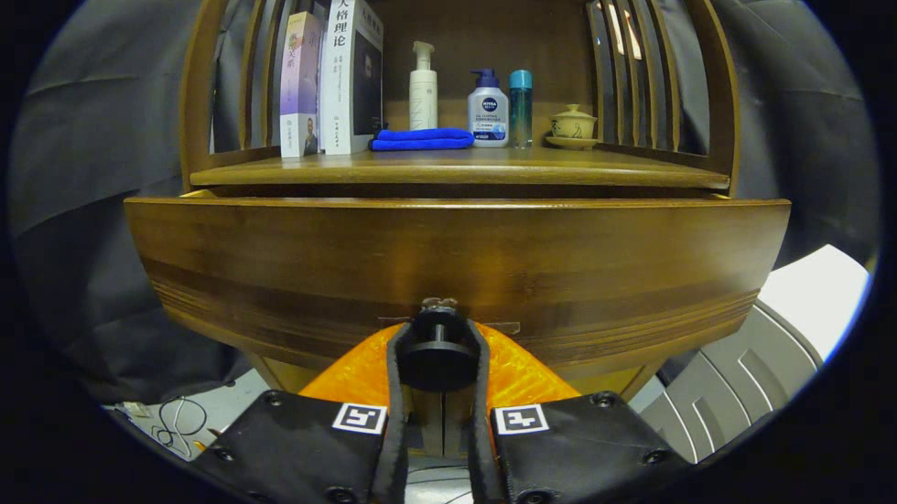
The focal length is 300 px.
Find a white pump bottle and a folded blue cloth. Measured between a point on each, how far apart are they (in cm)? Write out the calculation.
White pump bottle: pixel (423, 88), depth: about 41.8 cm
Folded blue cloth: pixel (422, 139), depth: about 38.6 cm
Difference across the image: about 10.4 cm
Depth difference = 41.8 - 38.6 = 3.2 cm
Total distance = sqrt(difference across the image^2 + depth difference^2) = sqrt(10.4^2 + 3.2^2) = 10.9 cm
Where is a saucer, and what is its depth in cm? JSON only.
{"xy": [573, 143], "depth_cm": 43.1}
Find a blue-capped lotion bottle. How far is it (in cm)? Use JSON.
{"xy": [488, 109], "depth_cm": 41.6}
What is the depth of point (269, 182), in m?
0.22
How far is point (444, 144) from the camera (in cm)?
38.4
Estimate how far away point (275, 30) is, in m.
0.31
